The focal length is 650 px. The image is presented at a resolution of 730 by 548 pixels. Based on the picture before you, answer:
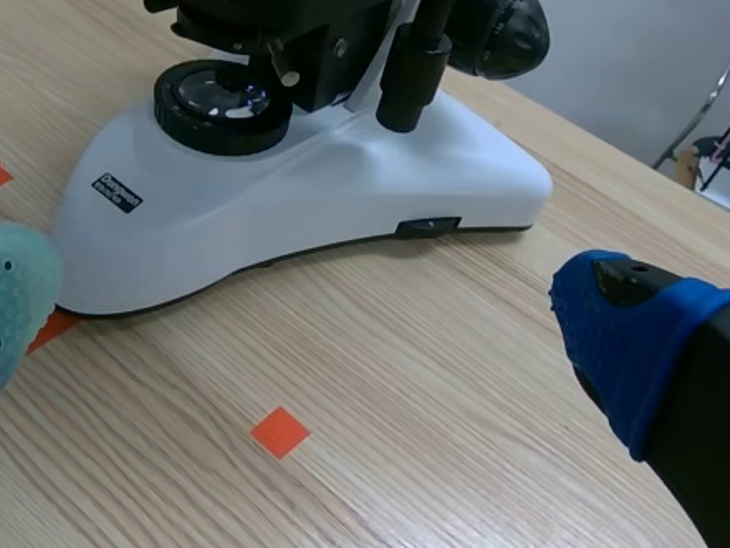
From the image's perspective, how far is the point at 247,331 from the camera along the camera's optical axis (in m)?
0.324

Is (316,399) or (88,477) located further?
(316,399)

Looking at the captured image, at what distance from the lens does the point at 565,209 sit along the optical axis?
46.8 cm

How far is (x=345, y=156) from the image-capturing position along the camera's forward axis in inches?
13.25

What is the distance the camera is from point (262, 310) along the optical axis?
0.335m

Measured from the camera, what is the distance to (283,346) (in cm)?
32.3

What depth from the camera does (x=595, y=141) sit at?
1.803ft

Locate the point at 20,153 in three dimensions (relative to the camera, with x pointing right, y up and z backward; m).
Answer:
(-0.198, 0.069, -0.364)

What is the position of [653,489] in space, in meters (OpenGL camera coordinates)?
(0.142, -0.106, -0.322)

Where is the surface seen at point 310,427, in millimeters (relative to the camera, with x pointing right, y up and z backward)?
(-25, -70, -297)

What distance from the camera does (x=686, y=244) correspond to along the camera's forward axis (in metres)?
0.479

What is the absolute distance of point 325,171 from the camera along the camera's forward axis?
0.327 m

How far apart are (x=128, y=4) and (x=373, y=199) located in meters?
0.299

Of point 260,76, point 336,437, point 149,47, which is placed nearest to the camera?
point 336,437

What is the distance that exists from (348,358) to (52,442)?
0.139m

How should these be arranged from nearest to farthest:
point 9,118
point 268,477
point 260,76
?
point 268,477, point 260,76, point 9,118

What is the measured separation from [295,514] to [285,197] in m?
0.144

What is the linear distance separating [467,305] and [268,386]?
13.1 centimetres

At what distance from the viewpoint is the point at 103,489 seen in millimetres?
254

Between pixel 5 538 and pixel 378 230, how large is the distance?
0.232 m

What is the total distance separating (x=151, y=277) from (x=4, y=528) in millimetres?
113

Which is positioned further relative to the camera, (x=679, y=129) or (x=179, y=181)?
(x=679, y=129)
